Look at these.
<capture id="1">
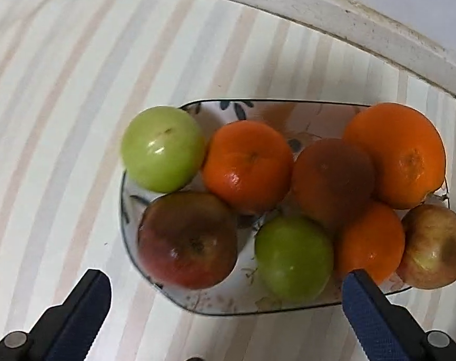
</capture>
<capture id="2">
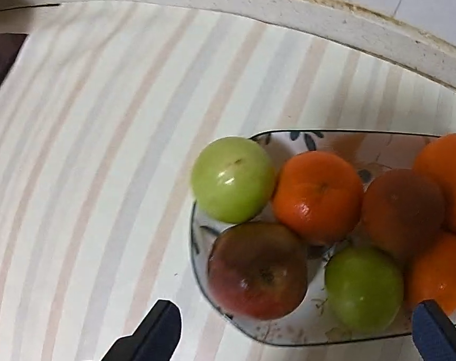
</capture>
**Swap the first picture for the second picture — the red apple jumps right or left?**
right

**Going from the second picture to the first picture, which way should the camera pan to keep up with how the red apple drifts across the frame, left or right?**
left

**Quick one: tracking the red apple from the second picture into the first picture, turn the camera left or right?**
left

